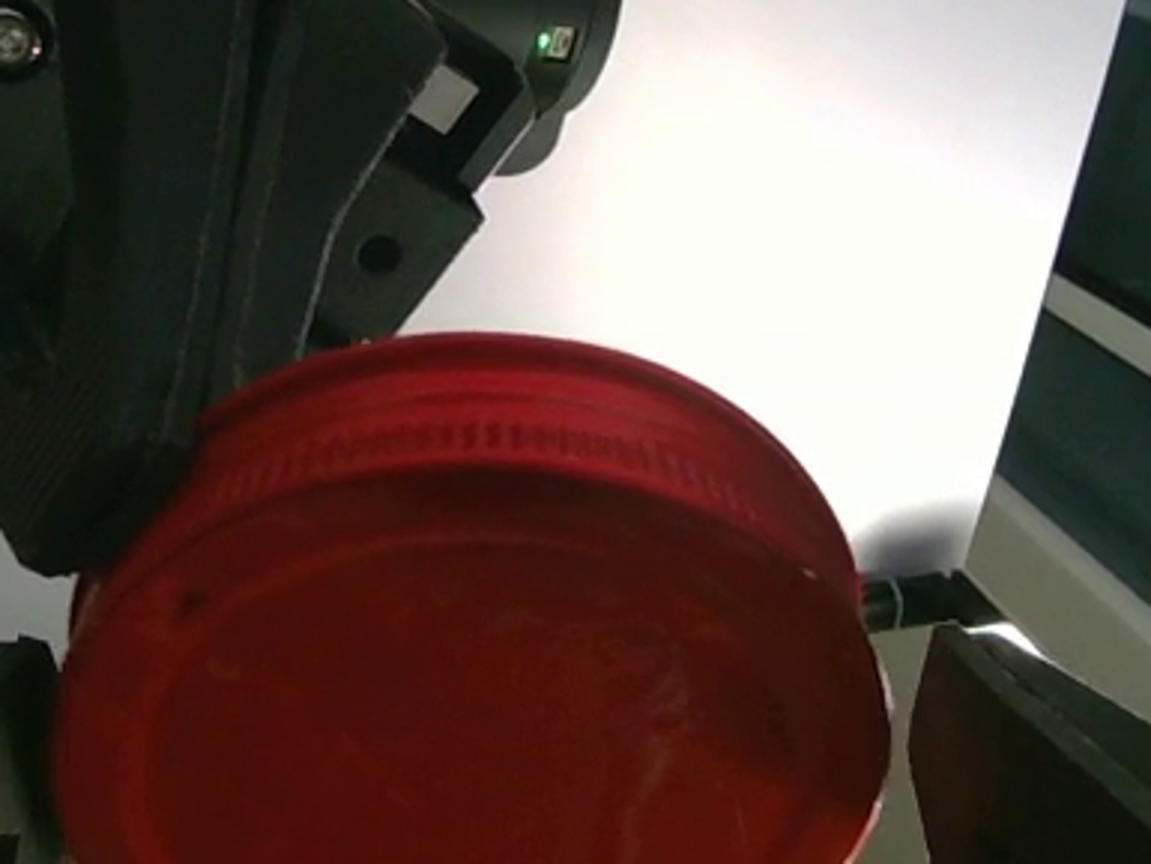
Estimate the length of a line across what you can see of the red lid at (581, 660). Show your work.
Physical span ≈ 5.6 cm
Endpoints: (67, 660), (874, 660)
Span in the image = 874 - 67 = 807 px
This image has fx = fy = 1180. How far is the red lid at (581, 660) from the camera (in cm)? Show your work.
Depth = focal length · physical span / span in the image = 1180 · 5.6 / 807 = 8.2 cm
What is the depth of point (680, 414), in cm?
8.4
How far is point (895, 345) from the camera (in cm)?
86.3
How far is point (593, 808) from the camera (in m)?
0.086
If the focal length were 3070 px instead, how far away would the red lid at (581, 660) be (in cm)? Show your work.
Depth = focal length · physical span / span in the image = 3070 · 5.6 / 807 = 21.3 cm
